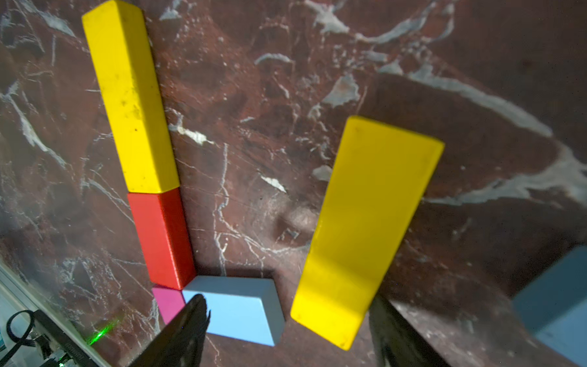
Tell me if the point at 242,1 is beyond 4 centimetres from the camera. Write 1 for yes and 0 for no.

1

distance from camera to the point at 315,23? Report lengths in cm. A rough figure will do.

8 centimetres.

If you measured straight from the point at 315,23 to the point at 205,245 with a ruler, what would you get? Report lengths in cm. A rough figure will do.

13 centimetres.

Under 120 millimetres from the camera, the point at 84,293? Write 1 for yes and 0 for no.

0

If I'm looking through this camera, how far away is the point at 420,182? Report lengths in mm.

71 millimetres.

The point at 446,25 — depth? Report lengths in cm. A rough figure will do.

7 centimetres.

